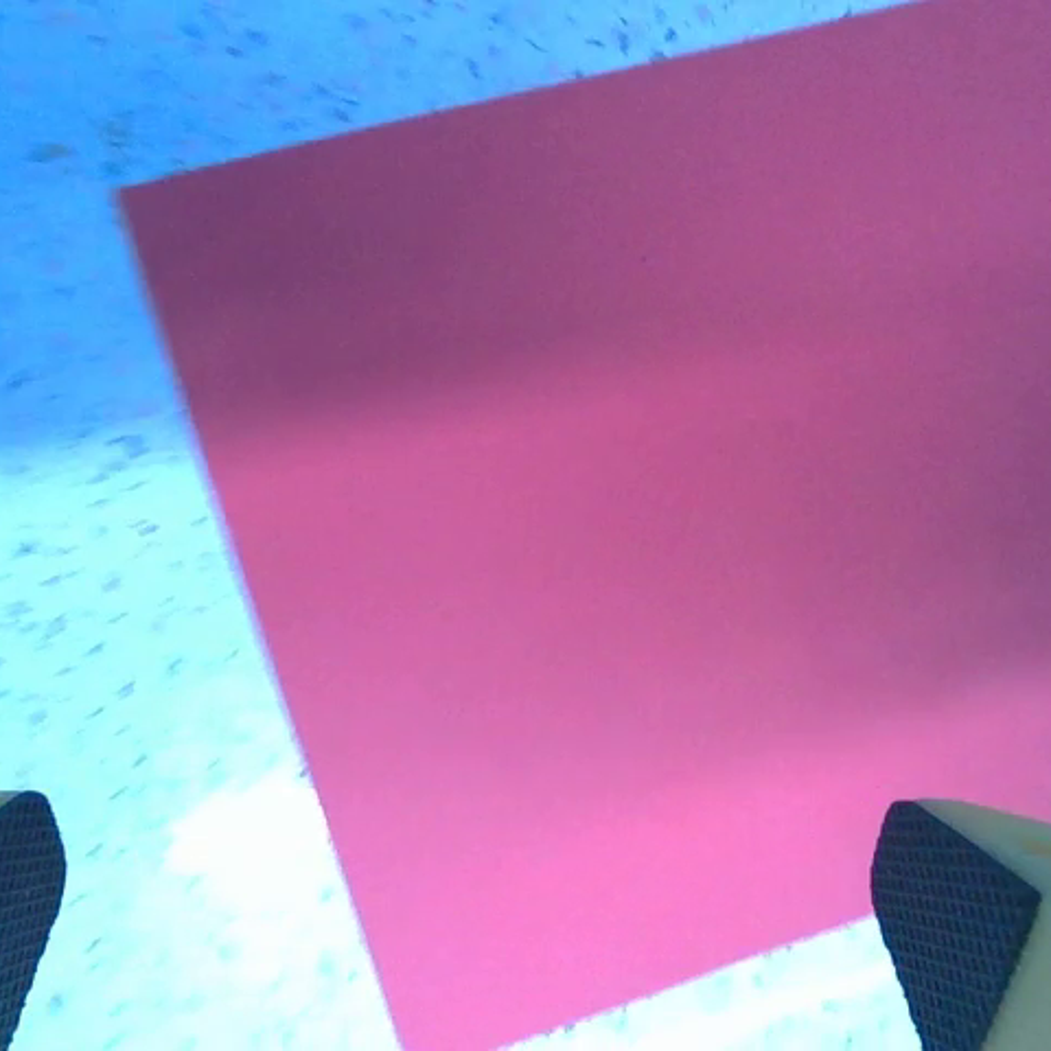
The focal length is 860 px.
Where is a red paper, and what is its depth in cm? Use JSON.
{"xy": [664, 425], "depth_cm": 17.4}
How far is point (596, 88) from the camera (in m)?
0.16
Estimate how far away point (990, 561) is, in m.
0.19
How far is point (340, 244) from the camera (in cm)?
15.6
